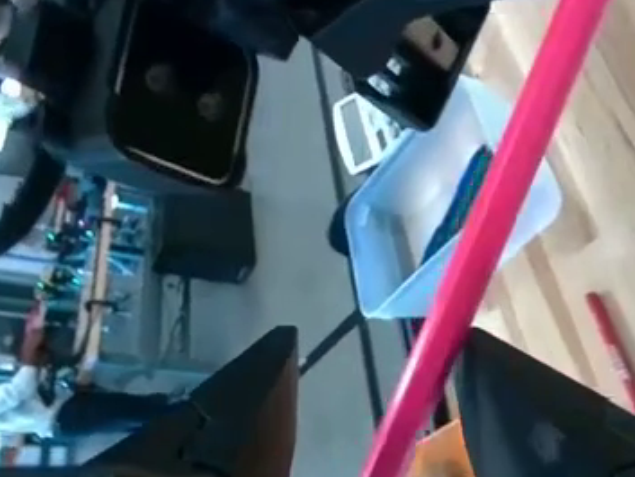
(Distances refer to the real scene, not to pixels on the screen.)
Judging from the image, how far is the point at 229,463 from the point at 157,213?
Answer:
374 cm
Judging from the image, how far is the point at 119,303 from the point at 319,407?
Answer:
187 cm
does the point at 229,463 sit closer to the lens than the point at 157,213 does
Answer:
yes
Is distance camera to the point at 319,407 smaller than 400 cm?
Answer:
yes
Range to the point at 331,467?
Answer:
235 cm
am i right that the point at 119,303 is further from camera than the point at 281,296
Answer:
yes
